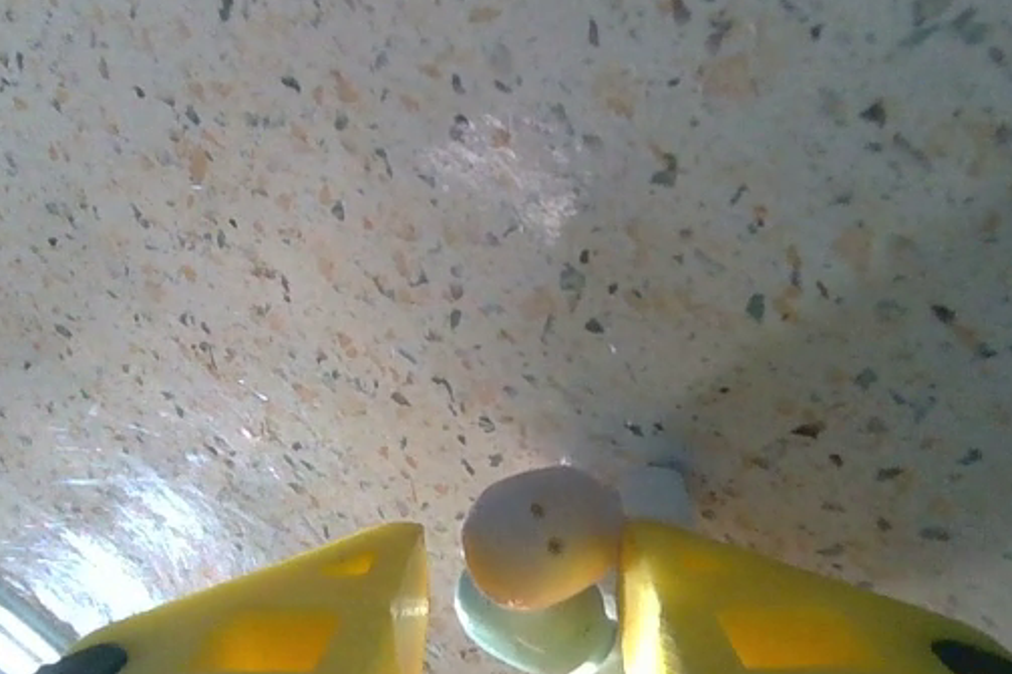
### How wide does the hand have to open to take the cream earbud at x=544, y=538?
about 1.9 cm

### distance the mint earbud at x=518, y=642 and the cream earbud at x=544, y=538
about 1.5 cm

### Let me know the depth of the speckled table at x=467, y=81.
about 8.7 cm

